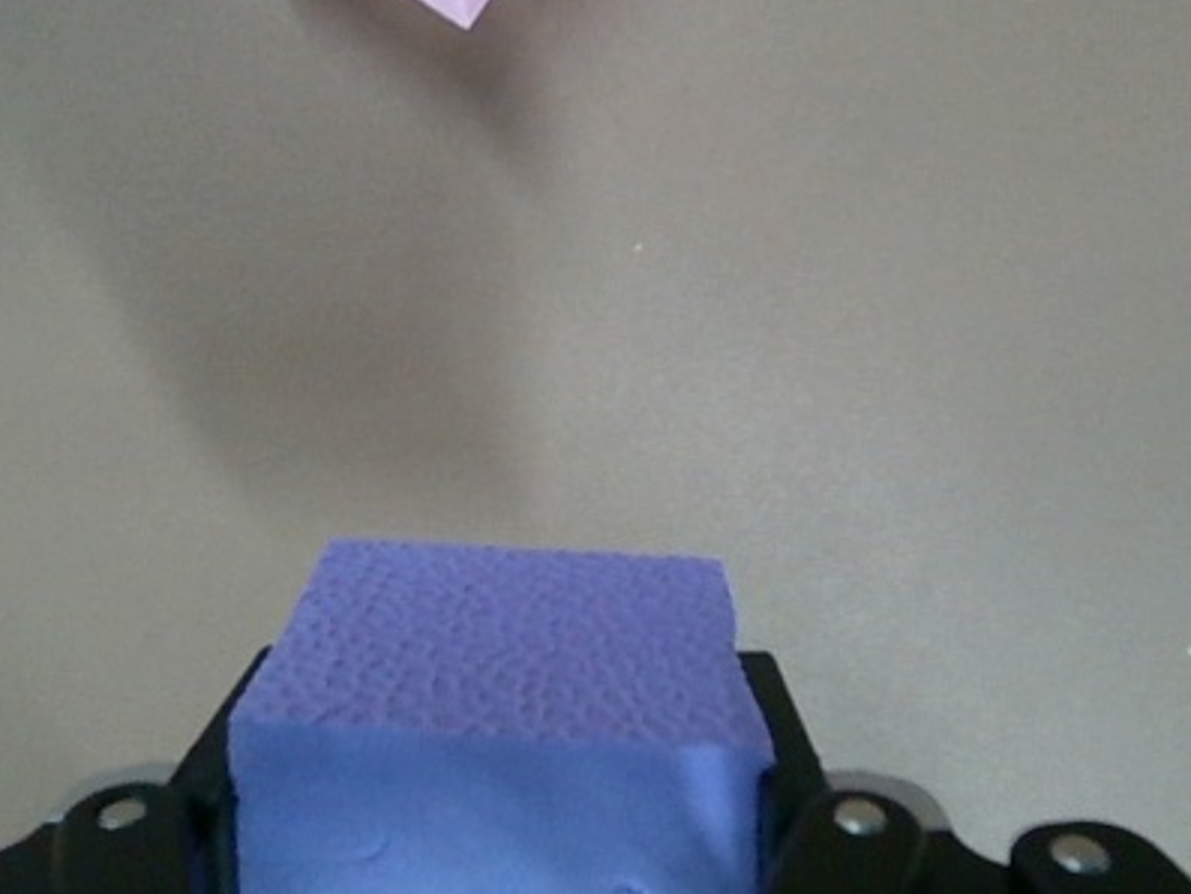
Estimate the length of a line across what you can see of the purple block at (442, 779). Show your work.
True span: about 5.5 cm
Edge pixels: (234, 777), (753, 783)
Span in the image = sqrt((753 - 234)^2 + (783 - 777)^2) = 519 px
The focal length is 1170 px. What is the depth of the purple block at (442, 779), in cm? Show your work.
Distance from the camera = focal length * true span / span in the image = 1170 * 5.5 / 519 = 12.4 cm
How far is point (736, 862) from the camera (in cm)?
12.4
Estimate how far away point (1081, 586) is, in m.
0.290
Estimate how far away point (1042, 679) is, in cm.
29.3
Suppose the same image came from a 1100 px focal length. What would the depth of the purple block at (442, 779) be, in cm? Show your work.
Distance from the camera = focal length * true span / span in the image = 1100 * 5.5 / 519 = 11.7 cm
